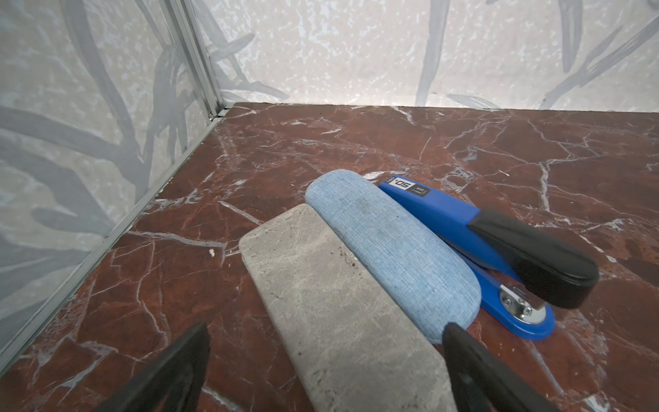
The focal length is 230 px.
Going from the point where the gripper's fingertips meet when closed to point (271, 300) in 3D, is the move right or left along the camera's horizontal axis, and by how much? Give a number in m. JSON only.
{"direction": "left", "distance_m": 0.035}

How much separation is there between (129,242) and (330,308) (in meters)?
0.210

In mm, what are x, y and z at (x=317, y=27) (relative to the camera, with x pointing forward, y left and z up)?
(365, 17, 262)

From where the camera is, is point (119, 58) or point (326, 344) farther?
point (119, 58)

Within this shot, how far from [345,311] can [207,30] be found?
46.7 cm

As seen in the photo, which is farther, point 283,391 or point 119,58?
point 119,58

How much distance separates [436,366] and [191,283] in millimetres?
186

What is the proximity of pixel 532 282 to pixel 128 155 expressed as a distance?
44.3cm

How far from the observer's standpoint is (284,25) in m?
0.368

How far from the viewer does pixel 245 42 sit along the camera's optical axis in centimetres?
39.1

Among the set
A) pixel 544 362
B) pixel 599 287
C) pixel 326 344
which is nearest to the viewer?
pixel 326 344

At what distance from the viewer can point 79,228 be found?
26.2 centimetres

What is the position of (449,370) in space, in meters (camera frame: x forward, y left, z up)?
(0.090, -0.047, -0.060)

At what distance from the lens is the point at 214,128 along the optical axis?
36.3 centimetres

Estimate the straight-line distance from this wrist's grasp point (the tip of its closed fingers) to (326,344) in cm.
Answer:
4.0

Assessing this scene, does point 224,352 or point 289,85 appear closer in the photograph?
point 224,352

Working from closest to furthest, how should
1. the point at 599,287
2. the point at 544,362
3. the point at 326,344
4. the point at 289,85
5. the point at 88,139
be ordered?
the point at 326,344 → the point at 544,362 → the point at 599,287 → the point at 88,139 → the point at 289,85

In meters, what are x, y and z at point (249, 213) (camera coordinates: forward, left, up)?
(0.243, 0.083, -0.008)

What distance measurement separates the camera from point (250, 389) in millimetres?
144

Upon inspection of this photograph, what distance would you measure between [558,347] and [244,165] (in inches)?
12.90

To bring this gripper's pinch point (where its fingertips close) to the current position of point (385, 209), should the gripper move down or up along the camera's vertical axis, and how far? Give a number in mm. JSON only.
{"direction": "up", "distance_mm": 48}

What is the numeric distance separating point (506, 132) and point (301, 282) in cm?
35.1

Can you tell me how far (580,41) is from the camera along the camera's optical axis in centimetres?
33.6

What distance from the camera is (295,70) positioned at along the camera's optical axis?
41.0 centimetres

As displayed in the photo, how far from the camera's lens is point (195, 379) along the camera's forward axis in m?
0.085

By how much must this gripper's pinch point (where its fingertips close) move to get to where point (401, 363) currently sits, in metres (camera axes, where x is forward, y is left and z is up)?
(0.028, -0.039, -0.027)

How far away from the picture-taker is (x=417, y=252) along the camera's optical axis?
16.2 cm
